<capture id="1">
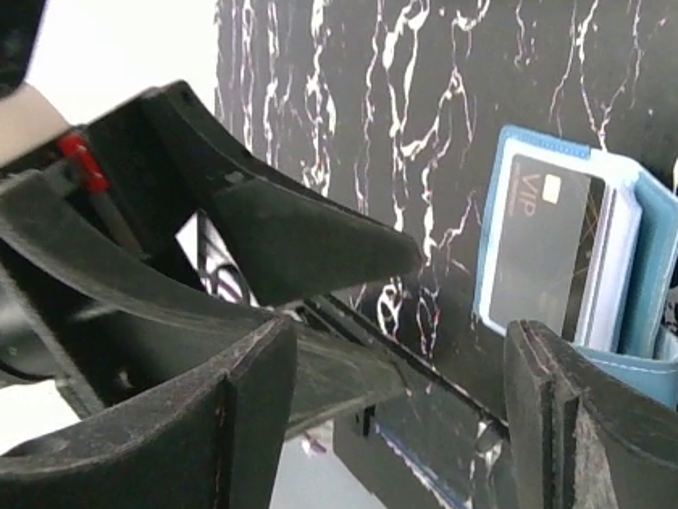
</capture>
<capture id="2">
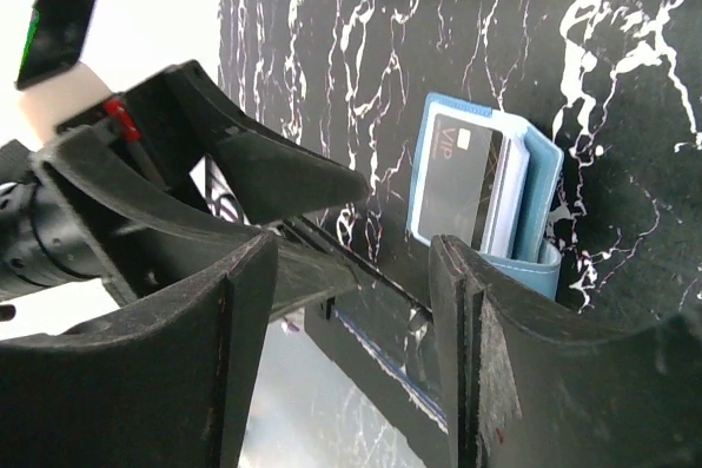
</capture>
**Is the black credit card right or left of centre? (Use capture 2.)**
right

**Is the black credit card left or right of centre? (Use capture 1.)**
right

